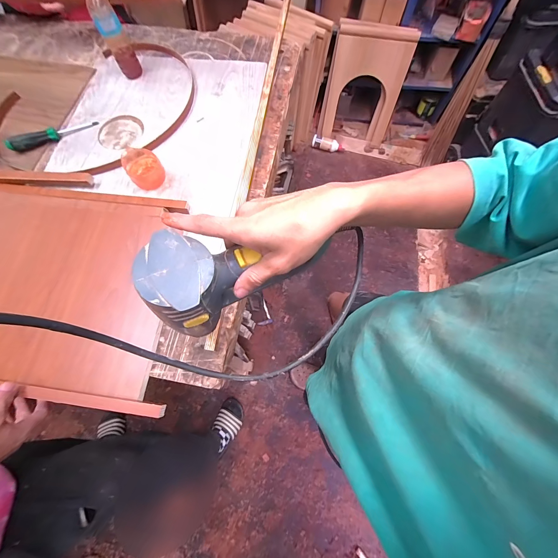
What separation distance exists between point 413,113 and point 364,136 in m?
0.341

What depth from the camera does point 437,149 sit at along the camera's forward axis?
1555 millimetres

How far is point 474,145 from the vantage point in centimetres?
153.0

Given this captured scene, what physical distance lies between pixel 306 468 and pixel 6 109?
5.072ft

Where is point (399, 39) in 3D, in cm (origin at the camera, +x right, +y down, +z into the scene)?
(55.3, -110.4, 125.4)

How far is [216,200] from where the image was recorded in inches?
24.22

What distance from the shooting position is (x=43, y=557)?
1.452ft

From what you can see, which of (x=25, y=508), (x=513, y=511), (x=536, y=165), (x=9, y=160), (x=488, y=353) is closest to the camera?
(x=513, y=511)

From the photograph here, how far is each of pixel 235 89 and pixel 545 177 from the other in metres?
0.730

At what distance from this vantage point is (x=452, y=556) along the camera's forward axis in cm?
17.0

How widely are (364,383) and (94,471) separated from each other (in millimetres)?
604

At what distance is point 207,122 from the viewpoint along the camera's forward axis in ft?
2.262

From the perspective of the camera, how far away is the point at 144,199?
1.937 feet

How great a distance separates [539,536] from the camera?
0.468 feet

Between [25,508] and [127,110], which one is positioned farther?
[127,110]

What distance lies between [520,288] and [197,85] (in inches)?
33.03

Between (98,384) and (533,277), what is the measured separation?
24.49 inches

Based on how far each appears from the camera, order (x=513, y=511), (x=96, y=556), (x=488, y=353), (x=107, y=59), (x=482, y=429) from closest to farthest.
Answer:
(x=513, y=511)
(x=482, y=429)
(x=488, y=353)
(x=107, y=59)
(x=96, y=556)

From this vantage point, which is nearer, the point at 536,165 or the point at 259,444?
the point at 536,165

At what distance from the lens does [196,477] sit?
3.549ft

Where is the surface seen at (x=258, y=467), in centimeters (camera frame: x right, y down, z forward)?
(-8.4, 78.4, 113.5)

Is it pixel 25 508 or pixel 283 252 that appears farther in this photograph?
pixel 25 508

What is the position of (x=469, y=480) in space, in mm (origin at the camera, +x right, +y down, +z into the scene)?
(131, 139, 188)
